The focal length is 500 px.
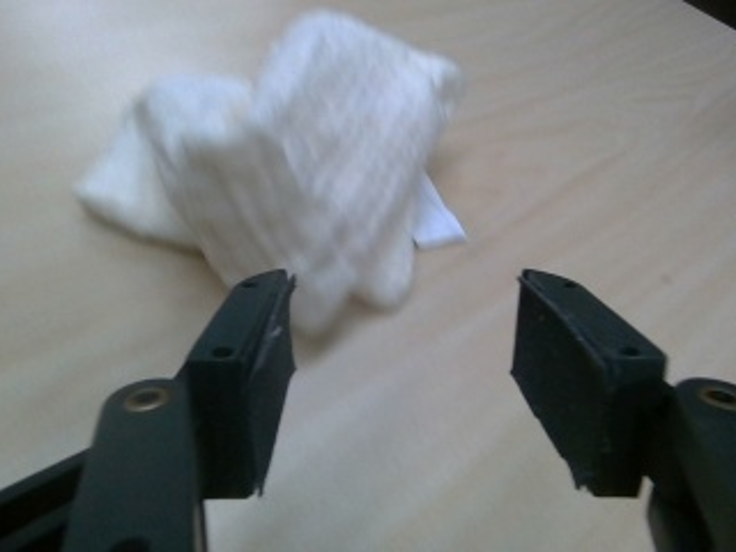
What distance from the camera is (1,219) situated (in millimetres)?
190

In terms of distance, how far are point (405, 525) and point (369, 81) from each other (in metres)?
0.163

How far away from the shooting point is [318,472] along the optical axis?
0.160 m

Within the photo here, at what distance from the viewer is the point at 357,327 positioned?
0.643 ft

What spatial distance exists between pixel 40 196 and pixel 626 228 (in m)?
0.283

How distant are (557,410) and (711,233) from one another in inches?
10.31

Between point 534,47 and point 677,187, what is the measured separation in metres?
0.157

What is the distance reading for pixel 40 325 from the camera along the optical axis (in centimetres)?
16.9

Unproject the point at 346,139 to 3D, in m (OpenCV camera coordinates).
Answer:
(-0.008, -0.051, 0.187)

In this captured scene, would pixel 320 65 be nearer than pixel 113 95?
Yes

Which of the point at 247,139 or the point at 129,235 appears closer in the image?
the point at 247,139

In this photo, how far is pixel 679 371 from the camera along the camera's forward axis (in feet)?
0.711

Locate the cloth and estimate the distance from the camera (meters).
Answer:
(295,173), 0.163 meters

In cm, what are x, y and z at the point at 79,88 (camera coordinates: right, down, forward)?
(-14.6, -9.5, 24.6)

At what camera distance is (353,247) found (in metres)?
0.185

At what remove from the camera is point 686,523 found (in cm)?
6.4

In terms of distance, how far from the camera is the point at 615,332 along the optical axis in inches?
3.06

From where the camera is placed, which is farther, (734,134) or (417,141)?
(734,134)
